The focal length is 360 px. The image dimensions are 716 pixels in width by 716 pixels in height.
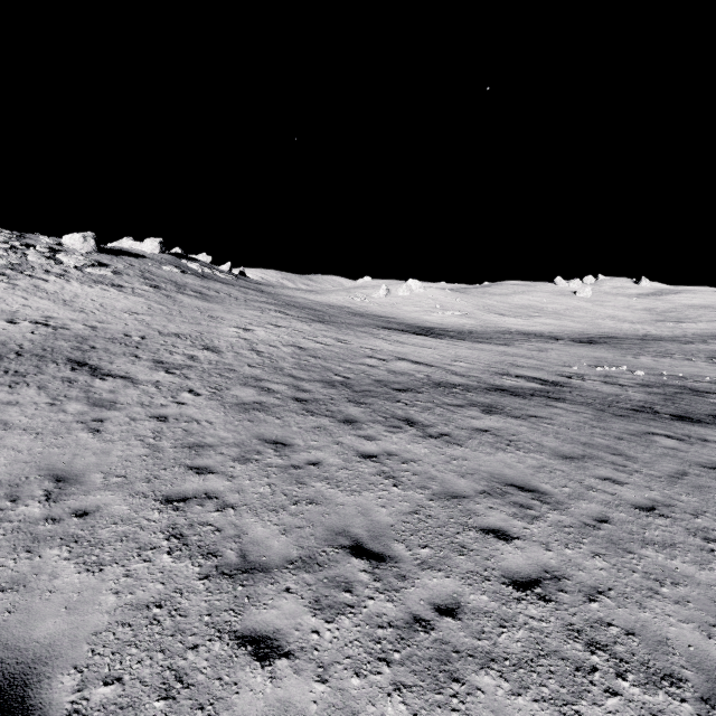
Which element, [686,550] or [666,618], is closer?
[666,618]

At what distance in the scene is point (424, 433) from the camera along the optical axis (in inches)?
400

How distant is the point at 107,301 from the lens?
25469 millimetres

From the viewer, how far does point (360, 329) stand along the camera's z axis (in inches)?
1180

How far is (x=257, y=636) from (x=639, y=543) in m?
6.41

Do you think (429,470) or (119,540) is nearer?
(119,540)

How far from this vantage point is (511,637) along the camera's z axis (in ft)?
14.2

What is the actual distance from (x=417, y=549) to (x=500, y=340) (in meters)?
32.7

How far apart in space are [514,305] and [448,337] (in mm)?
43872

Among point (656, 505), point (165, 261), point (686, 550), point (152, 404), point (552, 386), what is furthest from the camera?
point (165, 261)

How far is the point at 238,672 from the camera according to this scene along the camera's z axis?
371cm

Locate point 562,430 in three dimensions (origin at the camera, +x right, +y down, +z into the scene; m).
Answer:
(6.45, 2.28, 11.31)

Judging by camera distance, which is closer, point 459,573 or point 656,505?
point 459,573

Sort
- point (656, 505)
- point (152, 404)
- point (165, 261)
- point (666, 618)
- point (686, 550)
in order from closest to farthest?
point (666, 618) < point (686, 550) < point (656, 505) < point (152, 404) < point (165, 261)

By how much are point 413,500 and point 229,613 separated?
370 cm

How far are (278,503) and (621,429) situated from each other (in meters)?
11.5

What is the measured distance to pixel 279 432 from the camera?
945 cm

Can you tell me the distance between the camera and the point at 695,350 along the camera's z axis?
3625cm

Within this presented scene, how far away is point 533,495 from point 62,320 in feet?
77.3

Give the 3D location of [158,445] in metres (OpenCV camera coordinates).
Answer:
(-4.59, 2.02, 8.23)

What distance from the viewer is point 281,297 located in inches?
2055

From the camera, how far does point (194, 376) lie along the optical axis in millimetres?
13367

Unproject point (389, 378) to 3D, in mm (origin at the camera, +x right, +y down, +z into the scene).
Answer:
(1388, 901, 15586)
